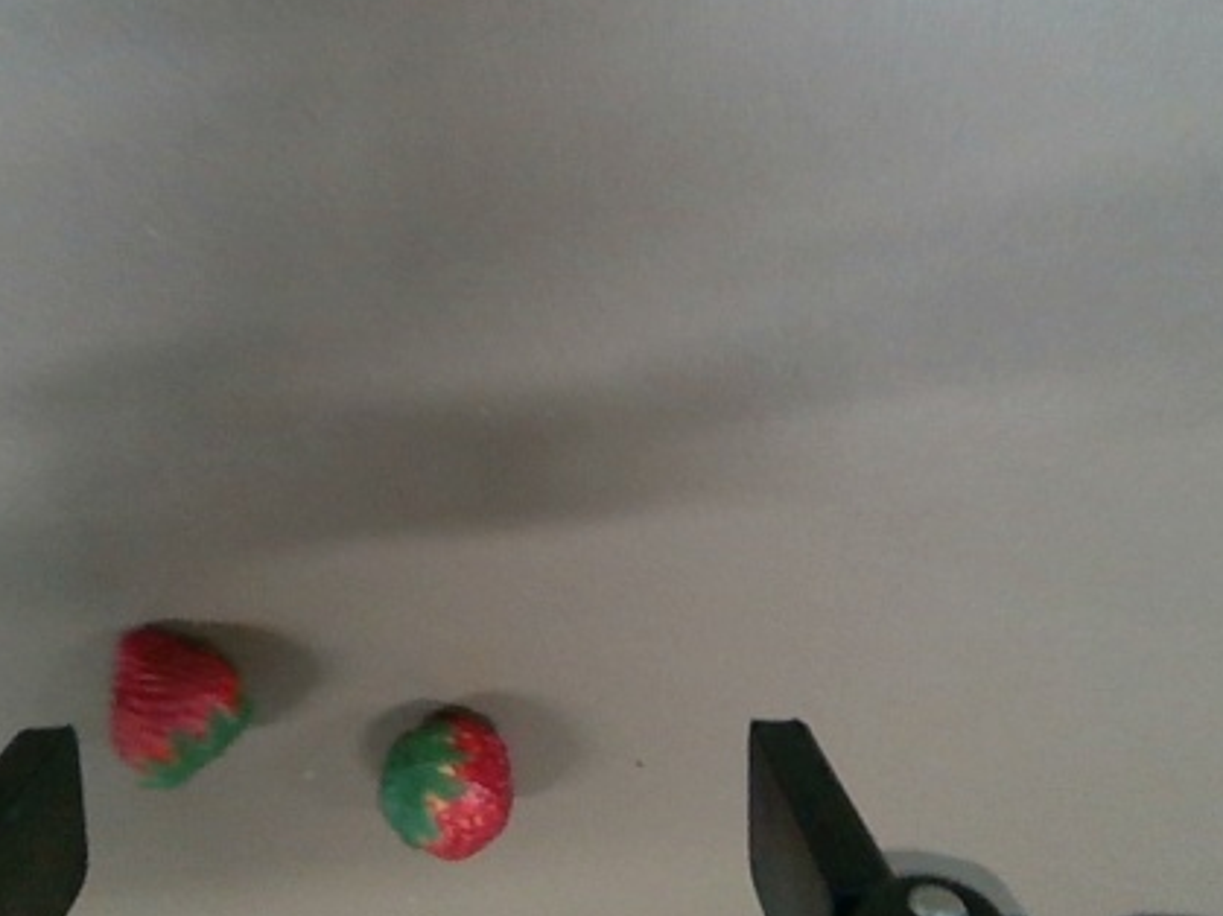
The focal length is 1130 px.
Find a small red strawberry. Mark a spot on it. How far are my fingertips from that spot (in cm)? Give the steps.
Where the fingertips would meet: pixel (417, 742), depth ≈ 16.4 cm
Small red strawberry: pixel (448, 765), depth ≈ 26.5 cm
Ahead = object depth − fingertip depth = 26.5 − 16.4 = 10.1 cm
Right of the fingertips ≈ 0.0 cm
Down from the fingertips ≈ 4.3 cm
Distance = √(ahead² + right² + down²) = √(10.1² + 0.0² + 4.3²) = 11.0 cm
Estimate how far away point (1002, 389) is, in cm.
24.0
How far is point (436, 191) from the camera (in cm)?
23.2
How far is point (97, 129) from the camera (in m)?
0.232
